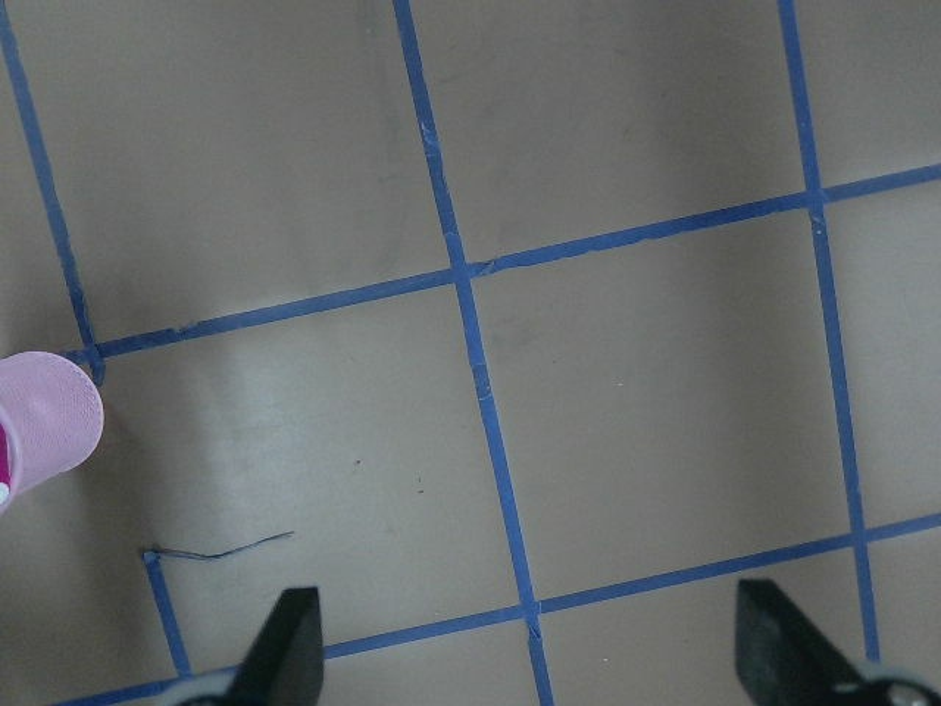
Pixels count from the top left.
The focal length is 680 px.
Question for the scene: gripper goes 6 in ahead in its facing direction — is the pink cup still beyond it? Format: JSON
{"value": true}
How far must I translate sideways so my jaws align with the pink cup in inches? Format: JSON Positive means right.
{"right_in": -10.2}
